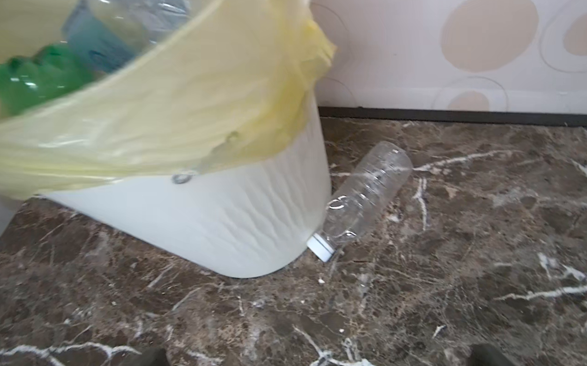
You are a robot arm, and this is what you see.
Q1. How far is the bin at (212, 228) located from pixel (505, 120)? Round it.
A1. roughly 41 cm

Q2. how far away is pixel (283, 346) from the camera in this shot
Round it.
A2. roughly 35 cm

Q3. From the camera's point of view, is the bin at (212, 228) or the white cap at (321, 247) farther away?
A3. the white cap

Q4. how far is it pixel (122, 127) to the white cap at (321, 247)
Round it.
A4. roughly 26 cm

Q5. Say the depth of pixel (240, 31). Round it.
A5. roughly 16 cm

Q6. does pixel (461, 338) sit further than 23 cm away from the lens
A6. yes

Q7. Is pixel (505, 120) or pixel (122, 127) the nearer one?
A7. pixel (122, 127)

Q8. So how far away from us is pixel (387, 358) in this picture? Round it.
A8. roughly 31 cm

